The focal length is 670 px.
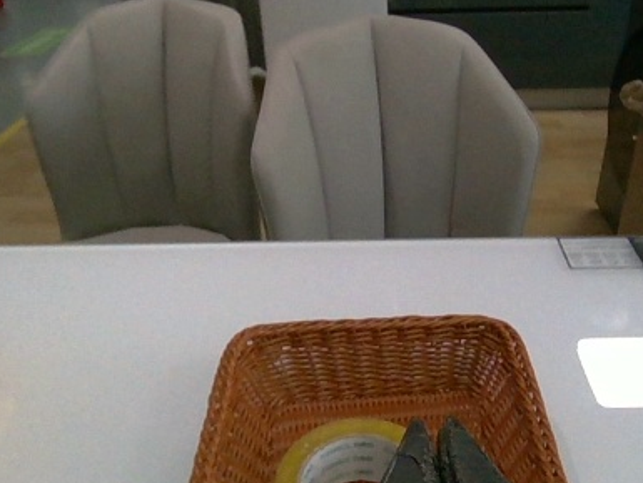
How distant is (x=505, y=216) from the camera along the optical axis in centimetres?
106.3

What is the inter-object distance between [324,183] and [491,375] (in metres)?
0.655

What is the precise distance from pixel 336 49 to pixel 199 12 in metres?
0.378

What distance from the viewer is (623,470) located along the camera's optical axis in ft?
1.618

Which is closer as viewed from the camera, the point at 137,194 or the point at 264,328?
the point at 264,328

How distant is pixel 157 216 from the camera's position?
148.8 centimetres

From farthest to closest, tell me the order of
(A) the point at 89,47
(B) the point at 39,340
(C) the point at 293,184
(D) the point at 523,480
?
(A) the point at 89,47
(C) the point at 293,184
(B) the point at 39,340
(D) the point at 523,480

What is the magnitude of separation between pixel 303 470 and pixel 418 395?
0.516 feet

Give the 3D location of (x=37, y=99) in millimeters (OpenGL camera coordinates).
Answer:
(-538, 268, -1337)

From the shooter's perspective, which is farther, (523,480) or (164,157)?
(164,157)

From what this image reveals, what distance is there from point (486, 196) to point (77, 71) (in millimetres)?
839

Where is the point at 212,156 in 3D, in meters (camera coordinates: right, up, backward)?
(-0.214, 0.168, -1.371)

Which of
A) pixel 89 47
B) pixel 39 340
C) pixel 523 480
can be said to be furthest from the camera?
pixel 89 47

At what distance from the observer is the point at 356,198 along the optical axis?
1.153 metres

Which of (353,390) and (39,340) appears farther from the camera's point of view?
(39,340)

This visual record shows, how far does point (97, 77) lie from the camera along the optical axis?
4.570ft

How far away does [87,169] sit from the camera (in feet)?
4.684

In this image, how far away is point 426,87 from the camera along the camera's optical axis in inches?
42.75

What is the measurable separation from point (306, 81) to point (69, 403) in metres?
0.668

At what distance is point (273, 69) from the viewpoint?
1108mm

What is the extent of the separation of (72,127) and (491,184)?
2.761 feet

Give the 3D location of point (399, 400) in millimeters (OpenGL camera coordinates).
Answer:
(66, -134, -551)

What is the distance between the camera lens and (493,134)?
3.432 ft
